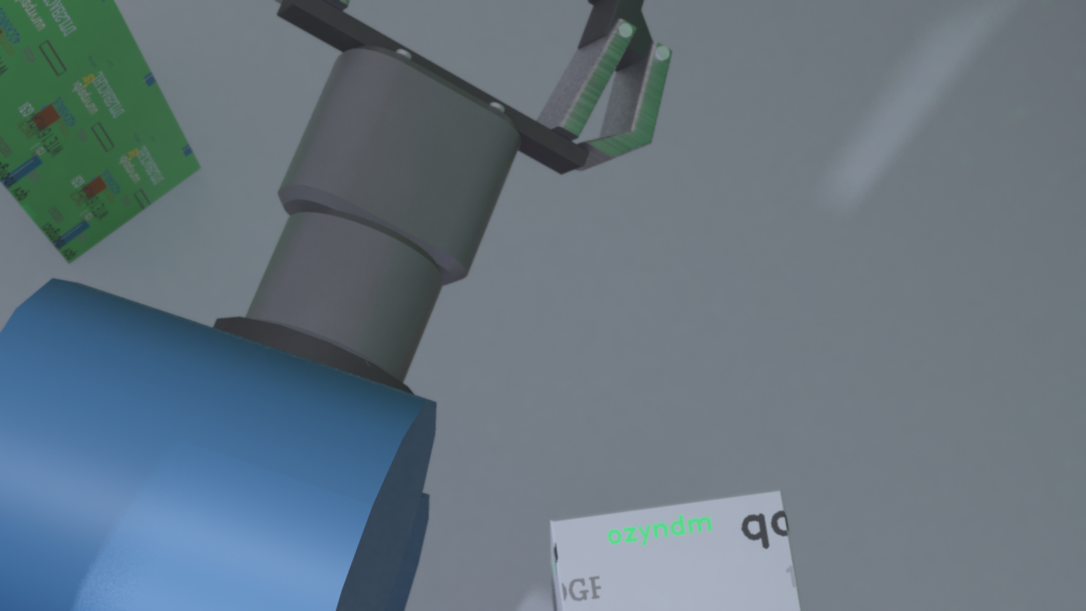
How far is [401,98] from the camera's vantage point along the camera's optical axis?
601 millimetres

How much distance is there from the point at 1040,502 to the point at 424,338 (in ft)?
0.851

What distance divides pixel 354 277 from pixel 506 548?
25.2cm

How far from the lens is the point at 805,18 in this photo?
86.5cm

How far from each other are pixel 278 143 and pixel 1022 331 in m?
0.322

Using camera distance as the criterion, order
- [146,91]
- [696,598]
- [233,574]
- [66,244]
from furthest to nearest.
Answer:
[66,244] > [146,91] > [696,598] > [233,574]

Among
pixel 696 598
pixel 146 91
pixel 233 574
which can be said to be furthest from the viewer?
pixel 146 91

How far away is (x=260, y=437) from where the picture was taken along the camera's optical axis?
1.453 ft

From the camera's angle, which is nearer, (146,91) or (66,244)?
(146,91)

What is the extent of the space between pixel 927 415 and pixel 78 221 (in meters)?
0.354

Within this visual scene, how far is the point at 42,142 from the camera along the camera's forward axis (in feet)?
2.399

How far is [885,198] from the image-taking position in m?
0.843

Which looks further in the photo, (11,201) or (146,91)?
(11,201)

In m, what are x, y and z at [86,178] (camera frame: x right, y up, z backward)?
(-0.178, 0.050, -0.781)

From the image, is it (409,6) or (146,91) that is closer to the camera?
(146,91)

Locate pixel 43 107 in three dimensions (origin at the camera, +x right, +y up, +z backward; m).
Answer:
(-0.177, 0.070, -0.710)

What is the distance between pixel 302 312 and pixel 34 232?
11.97 inches

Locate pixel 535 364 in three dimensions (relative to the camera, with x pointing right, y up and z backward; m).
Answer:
(-0.003, -0.024, -0.825)

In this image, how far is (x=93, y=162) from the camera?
30.46 inches

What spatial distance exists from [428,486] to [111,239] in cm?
17.1

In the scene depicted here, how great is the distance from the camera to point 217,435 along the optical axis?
442mm

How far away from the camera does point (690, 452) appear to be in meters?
0.815

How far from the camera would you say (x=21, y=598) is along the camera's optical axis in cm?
44.7
